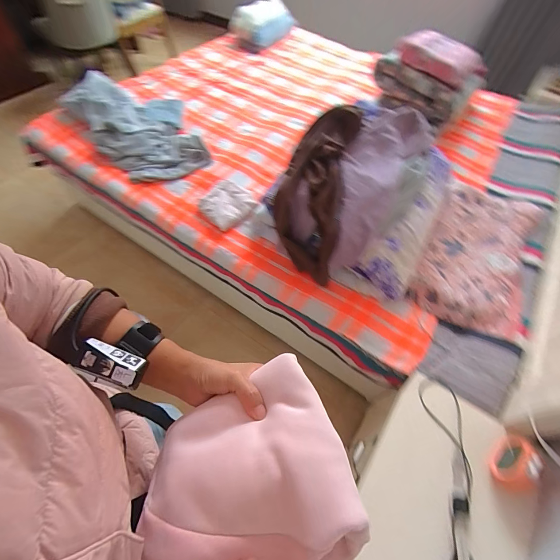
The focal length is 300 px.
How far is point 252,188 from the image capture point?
122.8 cm

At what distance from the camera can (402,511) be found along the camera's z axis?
66.5 centimetres

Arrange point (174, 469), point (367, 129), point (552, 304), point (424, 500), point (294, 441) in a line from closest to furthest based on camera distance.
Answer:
1. point (294, 441)
2. point (174, 469)
3. point (424, 500)
4. point (552, 304)
5. point (367, 129)

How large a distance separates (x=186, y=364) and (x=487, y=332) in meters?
0.912

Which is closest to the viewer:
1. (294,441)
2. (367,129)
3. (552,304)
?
(294,441)

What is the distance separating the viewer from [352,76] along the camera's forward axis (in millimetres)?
1738

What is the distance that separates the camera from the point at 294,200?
0.897 metres

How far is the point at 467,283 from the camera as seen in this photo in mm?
977

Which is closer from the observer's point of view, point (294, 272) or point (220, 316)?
point (294, 272)

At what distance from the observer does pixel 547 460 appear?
2.139ft

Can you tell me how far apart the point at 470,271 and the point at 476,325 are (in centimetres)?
20.0

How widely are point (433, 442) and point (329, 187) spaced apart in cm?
73.5

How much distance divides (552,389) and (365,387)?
660 millimetres

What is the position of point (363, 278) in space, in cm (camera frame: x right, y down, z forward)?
(27.8, -0.7, 98.2)

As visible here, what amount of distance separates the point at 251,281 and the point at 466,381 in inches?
28.59

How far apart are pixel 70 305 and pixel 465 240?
3.973 ft

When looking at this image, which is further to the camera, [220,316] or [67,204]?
[67,204]

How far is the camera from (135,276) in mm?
1620

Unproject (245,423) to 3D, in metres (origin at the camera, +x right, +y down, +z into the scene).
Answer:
(-0.037, 0.152, 0.313)

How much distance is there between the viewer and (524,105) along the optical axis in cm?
172.0

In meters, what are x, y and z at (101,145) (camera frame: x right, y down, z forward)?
(-0.787, -0.593, 1.308)

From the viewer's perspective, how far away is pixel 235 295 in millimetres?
1570

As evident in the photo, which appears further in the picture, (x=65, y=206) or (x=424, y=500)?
(x=65, y=206)
